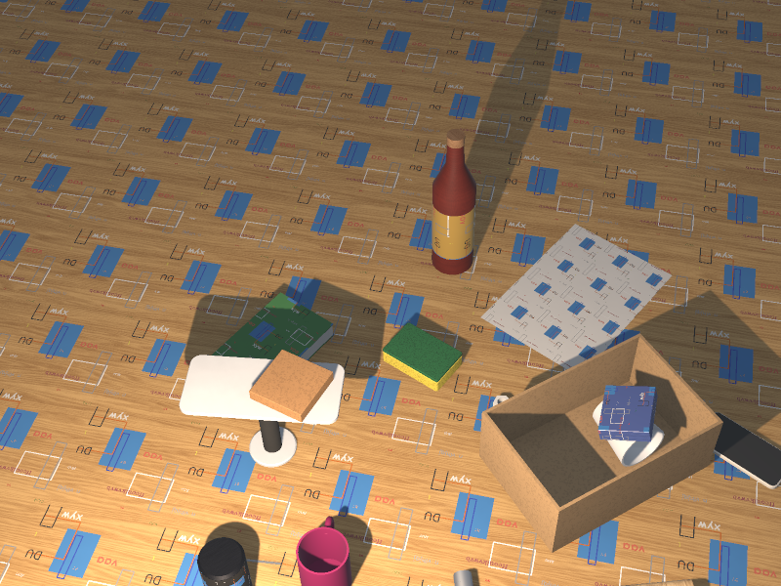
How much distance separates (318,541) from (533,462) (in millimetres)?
373

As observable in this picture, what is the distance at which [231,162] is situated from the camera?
2293 millimetres

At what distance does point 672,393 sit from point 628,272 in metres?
0.34

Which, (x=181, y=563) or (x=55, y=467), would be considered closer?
(x=181, y=563)

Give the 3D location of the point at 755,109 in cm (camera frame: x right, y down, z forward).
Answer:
(75.5, -37.9, 236.6)

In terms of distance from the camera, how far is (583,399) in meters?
1.87

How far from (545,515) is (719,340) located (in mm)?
513

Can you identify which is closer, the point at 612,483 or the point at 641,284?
the point at 612,483

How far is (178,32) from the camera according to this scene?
2585 millimetres

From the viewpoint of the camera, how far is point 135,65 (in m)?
2.51

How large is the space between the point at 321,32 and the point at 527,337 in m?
0.97

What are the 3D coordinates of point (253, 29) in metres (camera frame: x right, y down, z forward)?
(-0.311, -0.596, 2.586)

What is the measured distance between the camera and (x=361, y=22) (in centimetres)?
259.5

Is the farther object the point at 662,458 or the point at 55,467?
the point at 55,467

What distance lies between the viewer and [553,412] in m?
1.84

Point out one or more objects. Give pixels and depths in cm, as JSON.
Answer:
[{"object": "phone", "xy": [749, 453], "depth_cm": 180.4}]

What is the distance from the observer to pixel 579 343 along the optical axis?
6.457 ft

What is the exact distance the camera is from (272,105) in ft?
7.90
